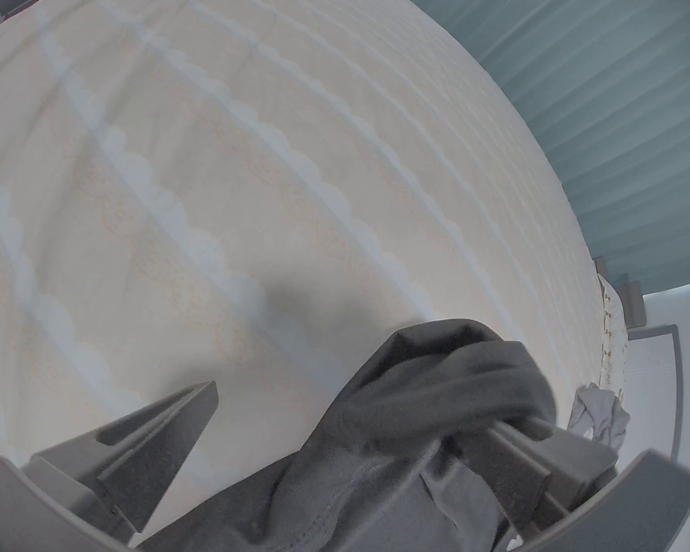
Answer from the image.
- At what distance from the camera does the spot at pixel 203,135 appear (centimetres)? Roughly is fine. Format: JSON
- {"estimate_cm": 11}
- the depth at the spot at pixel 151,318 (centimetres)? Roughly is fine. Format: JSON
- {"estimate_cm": 8}
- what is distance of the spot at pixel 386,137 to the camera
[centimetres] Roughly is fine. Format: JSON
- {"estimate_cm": 18}
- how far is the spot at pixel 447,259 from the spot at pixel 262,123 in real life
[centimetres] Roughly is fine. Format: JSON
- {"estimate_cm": 17}
